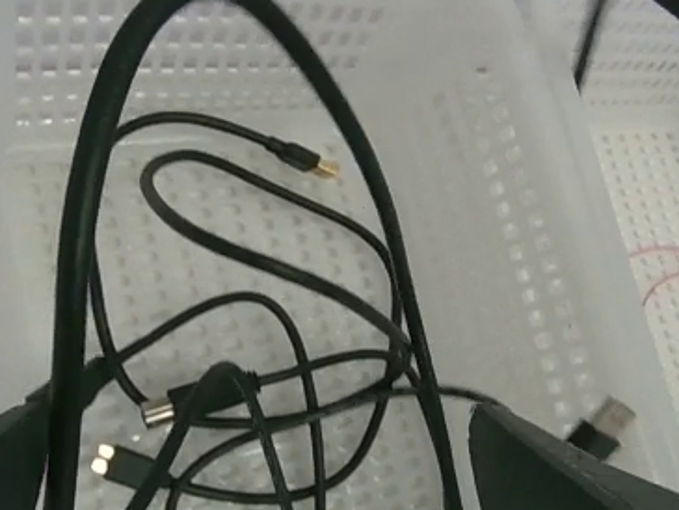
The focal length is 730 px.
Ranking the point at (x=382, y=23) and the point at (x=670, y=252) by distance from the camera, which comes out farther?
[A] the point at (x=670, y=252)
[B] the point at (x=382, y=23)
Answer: [A]
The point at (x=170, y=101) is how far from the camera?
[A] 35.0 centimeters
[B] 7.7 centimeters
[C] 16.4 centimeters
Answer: [A]
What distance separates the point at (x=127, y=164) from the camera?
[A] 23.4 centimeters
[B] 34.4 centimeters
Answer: [B]
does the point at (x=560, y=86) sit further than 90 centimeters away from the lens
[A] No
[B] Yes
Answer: [A]
